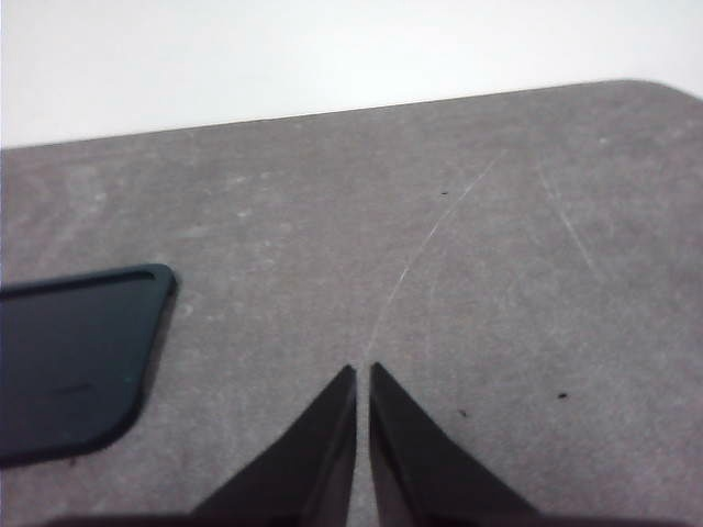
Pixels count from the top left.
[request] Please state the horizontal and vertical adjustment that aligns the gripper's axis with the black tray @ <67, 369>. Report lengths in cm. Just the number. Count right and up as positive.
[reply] (-17.6, -9.6)
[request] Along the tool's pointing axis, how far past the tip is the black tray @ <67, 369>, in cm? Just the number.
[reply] 15.1
